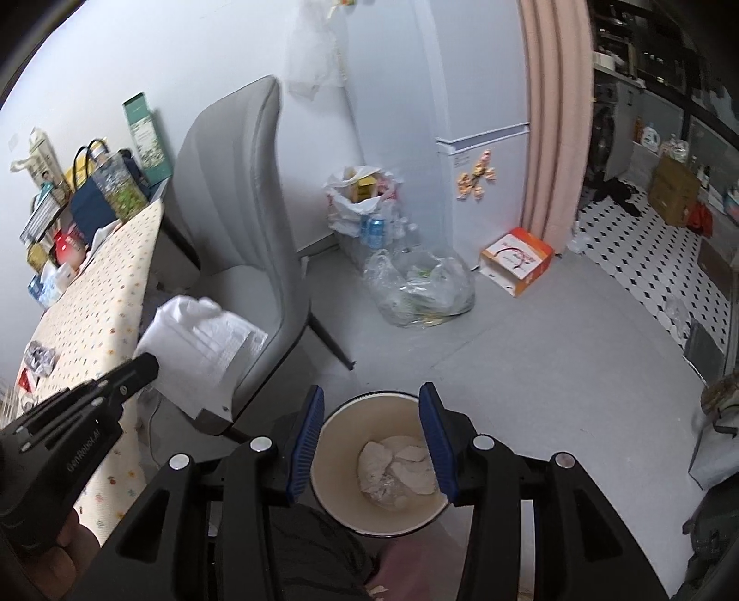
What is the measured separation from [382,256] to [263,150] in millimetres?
595

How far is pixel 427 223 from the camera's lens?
100.4 centimetres

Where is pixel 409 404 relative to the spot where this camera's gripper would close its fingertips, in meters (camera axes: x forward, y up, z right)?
(0.325, -0.108, 0.066)

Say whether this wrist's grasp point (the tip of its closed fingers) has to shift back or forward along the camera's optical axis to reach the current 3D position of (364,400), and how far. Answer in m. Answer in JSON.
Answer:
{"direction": "forward", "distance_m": 0.328}

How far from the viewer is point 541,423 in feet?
2.323

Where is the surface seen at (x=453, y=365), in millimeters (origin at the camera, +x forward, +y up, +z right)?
(896, -160, 277)

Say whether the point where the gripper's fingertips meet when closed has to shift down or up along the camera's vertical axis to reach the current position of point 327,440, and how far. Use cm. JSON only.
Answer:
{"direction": "down", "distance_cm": 17.5}

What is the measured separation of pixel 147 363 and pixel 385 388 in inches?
31.96

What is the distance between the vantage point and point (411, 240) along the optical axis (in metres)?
1.045

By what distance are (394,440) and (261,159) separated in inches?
24.51

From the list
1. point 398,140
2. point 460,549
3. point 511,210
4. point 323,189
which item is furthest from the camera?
point 323,189

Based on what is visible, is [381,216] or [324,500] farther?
[381,216]

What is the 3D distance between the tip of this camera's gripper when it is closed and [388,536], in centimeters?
33.7

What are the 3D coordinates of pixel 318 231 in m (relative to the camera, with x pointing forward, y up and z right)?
(1.313, 0.411, -0.243)

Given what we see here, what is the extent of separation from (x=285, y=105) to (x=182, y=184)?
1.783ft

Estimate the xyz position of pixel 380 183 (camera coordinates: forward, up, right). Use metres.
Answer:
(1.019, 0.518, 0.045)

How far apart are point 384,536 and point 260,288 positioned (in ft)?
1.911

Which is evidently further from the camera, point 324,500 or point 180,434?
point 180,434

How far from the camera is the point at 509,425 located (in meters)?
0.734

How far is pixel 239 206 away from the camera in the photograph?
1.949 feet

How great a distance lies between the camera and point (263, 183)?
384 mm

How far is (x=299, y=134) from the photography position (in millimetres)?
936

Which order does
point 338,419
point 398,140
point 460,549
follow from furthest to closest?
1. point 398,140
2. point 460,549
3. point 338,419

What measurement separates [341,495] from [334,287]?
0.904 meters

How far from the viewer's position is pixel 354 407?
0.462 meters

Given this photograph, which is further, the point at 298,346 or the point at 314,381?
the point at 298,346

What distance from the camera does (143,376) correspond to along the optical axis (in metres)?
0.127
